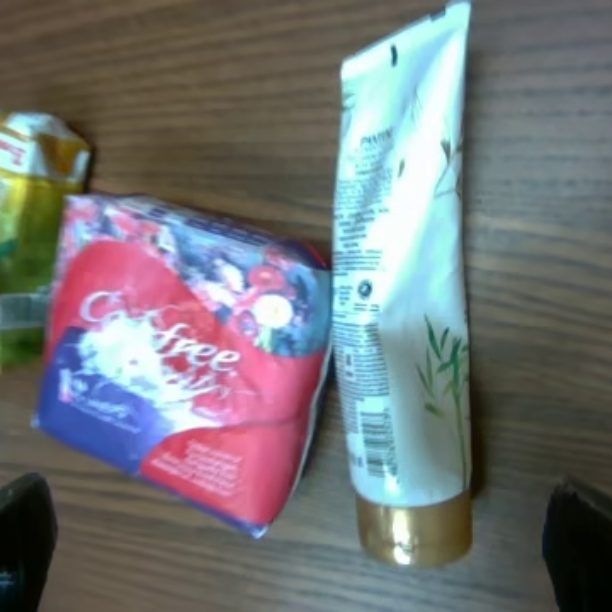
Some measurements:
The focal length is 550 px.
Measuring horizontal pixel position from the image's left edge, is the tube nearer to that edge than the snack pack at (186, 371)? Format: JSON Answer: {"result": "no"}
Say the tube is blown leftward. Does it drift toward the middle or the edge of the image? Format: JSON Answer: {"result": "the middle"}
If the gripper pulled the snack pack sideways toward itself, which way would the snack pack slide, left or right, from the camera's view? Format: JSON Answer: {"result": "right"}
